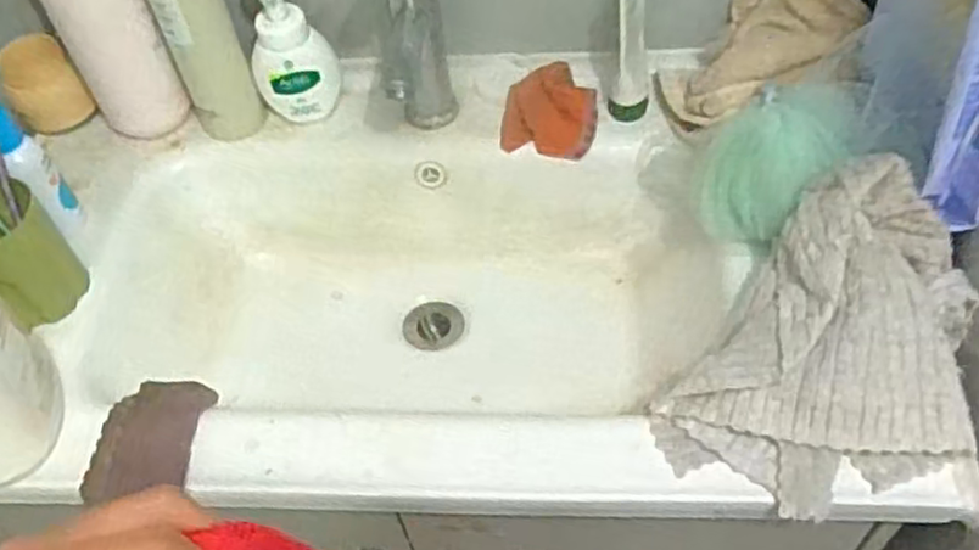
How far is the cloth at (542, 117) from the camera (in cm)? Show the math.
Edge pixels: (555, 61), (555, 159)
True size ≈ 9.4 cm
Size in the image = 159 − 61 = 98 px
Focal length ≈ 830 px
Depth = focal length × true size / size in the image = 830 × 9.4 / 98 = 79.6 cm
